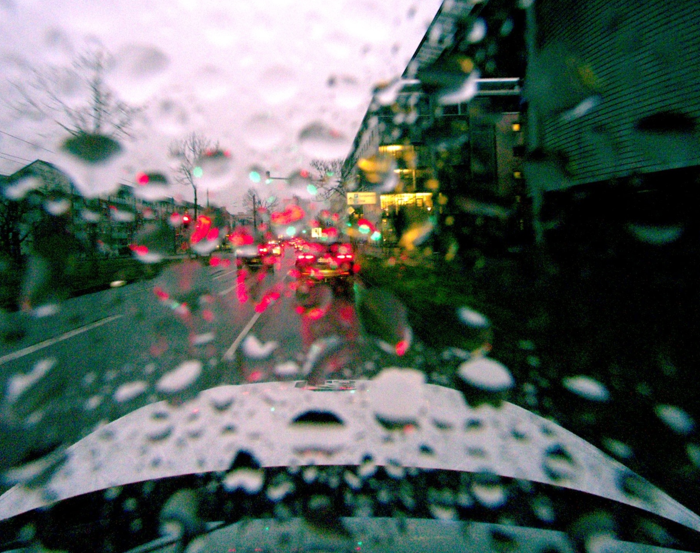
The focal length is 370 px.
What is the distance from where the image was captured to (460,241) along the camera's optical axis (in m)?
29.8

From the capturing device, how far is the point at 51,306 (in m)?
8.66

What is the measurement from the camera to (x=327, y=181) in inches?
963

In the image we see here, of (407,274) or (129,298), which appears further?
(407,274)

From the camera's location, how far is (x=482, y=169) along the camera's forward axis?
5406cm

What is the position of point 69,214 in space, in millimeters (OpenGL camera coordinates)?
(-50593, 10853, -62025)

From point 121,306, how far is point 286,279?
4.26 m

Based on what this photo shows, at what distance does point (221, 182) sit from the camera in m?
26.6

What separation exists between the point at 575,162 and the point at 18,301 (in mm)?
23666

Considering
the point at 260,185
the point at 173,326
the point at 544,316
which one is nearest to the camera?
the point at 544,316

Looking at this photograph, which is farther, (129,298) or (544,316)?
(129,298)

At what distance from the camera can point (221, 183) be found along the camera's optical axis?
1050 inches

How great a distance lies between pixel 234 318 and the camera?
7245 millimetres

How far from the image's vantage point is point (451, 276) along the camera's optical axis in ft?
39.2

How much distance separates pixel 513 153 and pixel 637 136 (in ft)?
133

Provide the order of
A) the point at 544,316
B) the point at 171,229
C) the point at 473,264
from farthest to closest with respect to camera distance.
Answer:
the point at 171,229
the point at 473,264
the point at 544,316

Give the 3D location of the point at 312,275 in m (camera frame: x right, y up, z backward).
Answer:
(-1.13, 0.05, -10.82)

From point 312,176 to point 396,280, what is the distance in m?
19.5

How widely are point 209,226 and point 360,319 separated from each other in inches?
869

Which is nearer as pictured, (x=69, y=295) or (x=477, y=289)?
(x=477, y=289)

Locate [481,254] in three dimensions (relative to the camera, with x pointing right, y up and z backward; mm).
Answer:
(8278, 1445, -24379)

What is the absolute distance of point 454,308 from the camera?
6.83 meters

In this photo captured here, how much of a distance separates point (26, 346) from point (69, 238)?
73.3 metres
